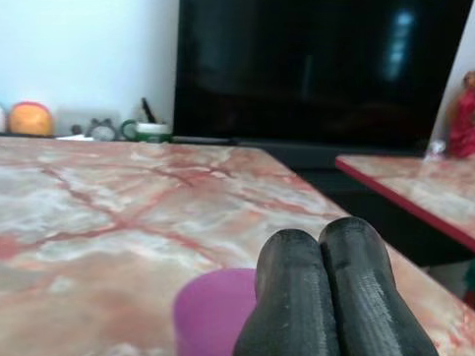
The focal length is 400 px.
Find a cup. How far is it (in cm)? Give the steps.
Position in the image: (134, 130)
Edges: (120, 129), (171, 133)
Span in pixels = √((171 − 120)² + (133 − 129)²) = 51 px
Actual span ≈ 15.4 cm
Depth = focal length × actual span / span in pixels = 400 × 15.4 / 51 = 120.8 cm
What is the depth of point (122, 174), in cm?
56.3
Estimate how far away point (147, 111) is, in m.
1.187
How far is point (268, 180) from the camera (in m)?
0.645
